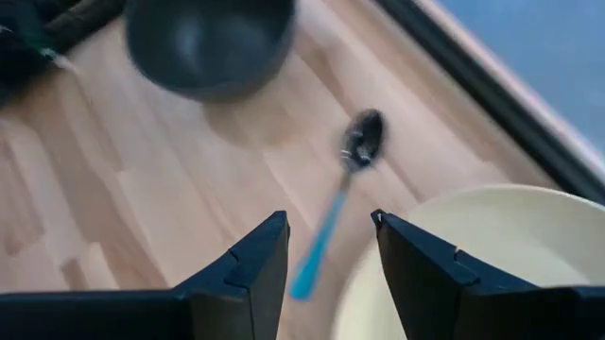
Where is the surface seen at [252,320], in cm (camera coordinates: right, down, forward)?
(-1.1, 3.1, 6.2)

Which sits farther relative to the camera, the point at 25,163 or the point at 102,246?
the point at 25,163

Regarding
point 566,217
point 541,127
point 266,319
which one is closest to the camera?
point 266,319

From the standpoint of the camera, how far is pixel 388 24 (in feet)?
1.030

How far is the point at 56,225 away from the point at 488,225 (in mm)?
408

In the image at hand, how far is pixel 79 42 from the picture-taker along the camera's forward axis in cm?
36.1

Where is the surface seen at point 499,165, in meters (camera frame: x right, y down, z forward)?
(0.165, -0.004, 0.261)

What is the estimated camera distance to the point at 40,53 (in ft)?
1.097

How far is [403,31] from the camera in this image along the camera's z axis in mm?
309

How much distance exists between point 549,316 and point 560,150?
27.5 centimetres

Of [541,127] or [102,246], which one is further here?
[102,246]

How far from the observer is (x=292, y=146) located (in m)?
0.294

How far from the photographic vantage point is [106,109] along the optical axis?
1.102ft

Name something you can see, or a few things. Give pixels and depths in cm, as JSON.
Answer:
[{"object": "spoon", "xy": [337, 206], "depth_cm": 27.4}]

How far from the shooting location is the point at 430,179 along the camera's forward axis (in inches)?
10.54

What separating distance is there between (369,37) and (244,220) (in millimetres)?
222

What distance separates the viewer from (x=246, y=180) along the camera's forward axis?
29.2cm

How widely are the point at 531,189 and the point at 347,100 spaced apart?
168 millimetres
